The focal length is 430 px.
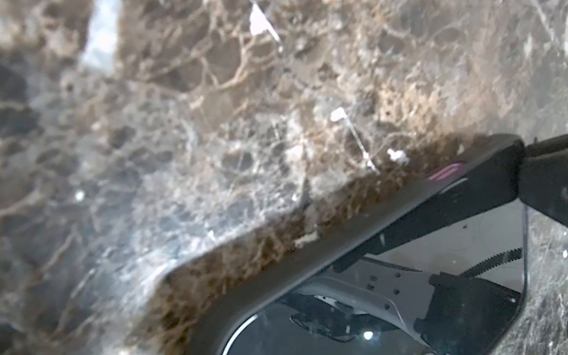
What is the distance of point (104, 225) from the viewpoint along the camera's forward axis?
7.8cm

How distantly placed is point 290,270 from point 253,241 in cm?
1.1

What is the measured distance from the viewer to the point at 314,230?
11.2 centimetres

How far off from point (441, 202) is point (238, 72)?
0.242ft

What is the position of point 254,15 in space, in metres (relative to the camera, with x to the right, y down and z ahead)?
(-0.007, -0.033, 0.096)

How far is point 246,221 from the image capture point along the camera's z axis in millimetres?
98

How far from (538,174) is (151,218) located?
13.8cm

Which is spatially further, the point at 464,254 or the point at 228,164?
the point at 464,254

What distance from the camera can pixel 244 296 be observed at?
0.091 metres

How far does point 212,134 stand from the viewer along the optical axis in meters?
0.091

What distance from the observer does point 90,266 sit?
0.076 meters

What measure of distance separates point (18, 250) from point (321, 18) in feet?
0.269

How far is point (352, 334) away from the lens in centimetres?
11.1

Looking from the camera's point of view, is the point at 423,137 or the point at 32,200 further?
the point at 423,137

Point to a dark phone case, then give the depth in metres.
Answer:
(318, 250), 0.103 metres

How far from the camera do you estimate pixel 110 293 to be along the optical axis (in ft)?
0.259

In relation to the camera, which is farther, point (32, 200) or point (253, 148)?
point (253, 148)

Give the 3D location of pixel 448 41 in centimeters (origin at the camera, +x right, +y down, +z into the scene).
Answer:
(5.3, -4.1, 14.5)
